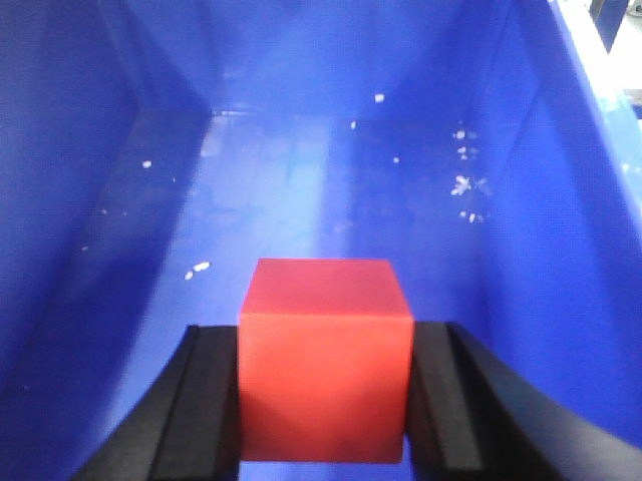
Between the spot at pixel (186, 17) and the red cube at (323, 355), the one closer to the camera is the red cube at (323, 355).
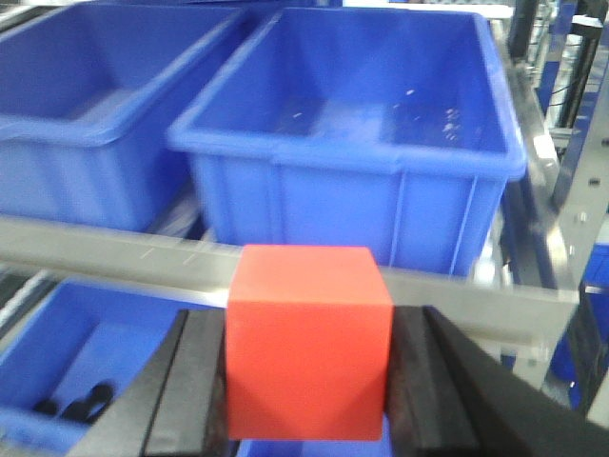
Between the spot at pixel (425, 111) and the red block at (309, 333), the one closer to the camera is the red block at (309, 333).
